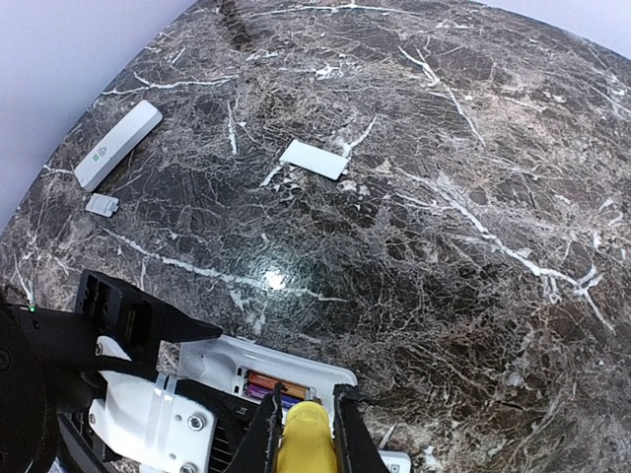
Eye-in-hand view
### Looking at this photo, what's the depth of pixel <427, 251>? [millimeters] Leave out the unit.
244

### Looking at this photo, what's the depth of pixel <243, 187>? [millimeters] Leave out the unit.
309

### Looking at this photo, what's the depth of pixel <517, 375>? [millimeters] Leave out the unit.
190

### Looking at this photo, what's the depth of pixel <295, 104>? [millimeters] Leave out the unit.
339

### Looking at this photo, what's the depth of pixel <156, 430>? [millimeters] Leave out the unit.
115

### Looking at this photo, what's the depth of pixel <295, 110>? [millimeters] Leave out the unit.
335

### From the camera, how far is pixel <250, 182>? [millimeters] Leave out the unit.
309

